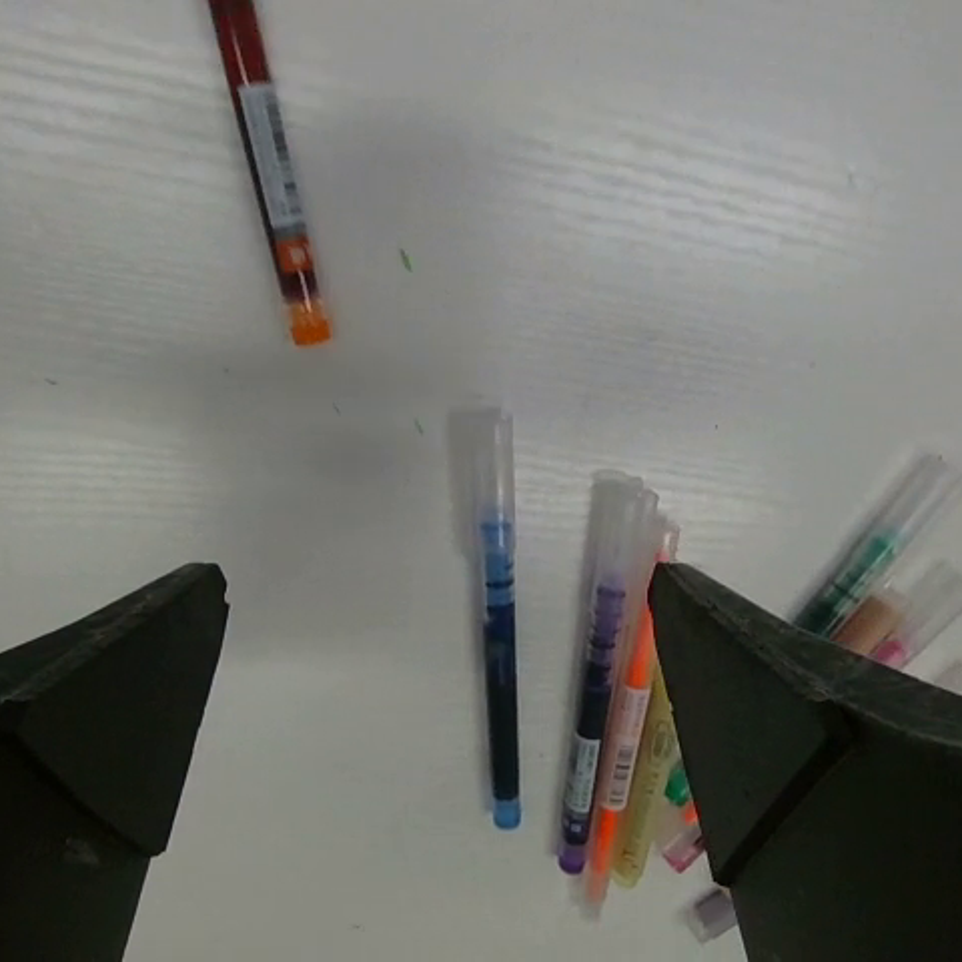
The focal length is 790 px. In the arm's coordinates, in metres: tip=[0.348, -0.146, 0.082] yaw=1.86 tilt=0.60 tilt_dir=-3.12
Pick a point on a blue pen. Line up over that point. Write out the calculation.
Blue pen: at (494, 425)
Where the gripper would land: (401, 474)
Error right in the image ≈ 0.026 m
Error up in the image ≈ 0.012 m
Image right, in the arm's axes = (cos(yaw), sin(yaw)) = (cos(1.86), sin(1.86)) = (-0.285, 0.958)
Image up, in the arm's axes = (-sin(yaw), cos(yaw)) = (-0.958, -0.285)
Move = error right × image right + error up × image up = 0.026 × (-0.285, 0.958) + 0.012 × (-0.958, -0.285) = (-0.019, 0.021) m
Target = tip + move = (0.348, -0.146) + (-0.019, 0.021) = (0.329, -0.125) m
Length of the move = √((-0.019)² + 0.021²) = 0.028 m
Lined up to begin with (within 0.02 m)? 0.028 ≥ 0.02, so no
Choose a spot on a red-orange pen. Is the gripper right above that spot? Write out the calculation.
Red-orange pen: at (289, 211)
Where the gripper would land: (401, 474)
Error right in the image ≈ -0.025 m
Error up in the image ≈ 0.068 m
Image right, in the arm's axes = (cos(yaw), sin(yaw)) = (cos(1.86), sin(1.86)) = (-0.285, 0.958)
Image up, in the arm's axes = (-sin(yaw), cos(yaw)) = (-0.958, -0.285)
Move = error right × image right + error up × image up = -0.025 × (-0.285, 0.958) + 0.068 × (-0.958, -0.285) = (-0.058, -0.043) m
Target = tip + move = (0.348, -0.146) + (-0.058, -0.043) = (0.290, -0.189) m
Length of the move = √((-0.058)² + (-0.043)²) = 0.072 m
Lined up (within 0.02 m)? 0.072 ≥ 0.02, so no
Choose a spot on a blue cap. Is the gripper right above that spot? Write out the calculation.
Blue cap: at (508, 812)
Where the gripper would land: (401, 474)
Error right in the image ≈ 0.030 m
Error up in the image ≈ -0.119 m
Image right, in the arm's axes = (cos(yaw), sin(yaw)) = (cos(1.86), sin(1.86)) = (-0.285, 0.958)
Image up, in the arm's axes = (-sin(yaw), cos(yaw)) = (-0.958, -0.285)
Move = error right × image right + error up × image up = 0.030 × (-0.285, 0.958) + (-0.119) × (-0.958, -0.285) = (0.105, 0.063) m
Target = tip + move = (0.348, -0.146) + (0.105, 0.063) = (0.453, -0.083) m
Length of the move = √(0.105² + 0.063²) = 0.122 m
Lined up (within 0.02 m)? 0.122 ≥ 0.02, so no
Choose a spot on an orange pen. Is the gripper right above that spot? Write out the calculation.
Orange pen: at (632, 706)
Where the gripper would land: (401, 474)
Error right in the image ≈ 0.070 m
Error up in the image ≈ -0.080 m
Image right, in the arm's axes = (cos(yaw), sin(yaw)) = (cos(1.86), sin(1.86)) = (-0.285, 0.958)
Image up, in the arm's axes = (-sin(yaw), cos(yaw)) = (-0.958, -0.285)
Move = error right × image right + error up × image up = 0.070 × (-0.285, 0.958) + (-0.080) × (-0.958, -0.285) = (0.057, 0.090) m
Target = tip + move = (0.348, -0.146) + (0.057, 0.090) = (0.405, -0.056) m
Length of the move = √(0.057² + 0.090²) = 0.107 m
Lined up (within 0.02 m)? 0.107 ≥ 0.02, so no
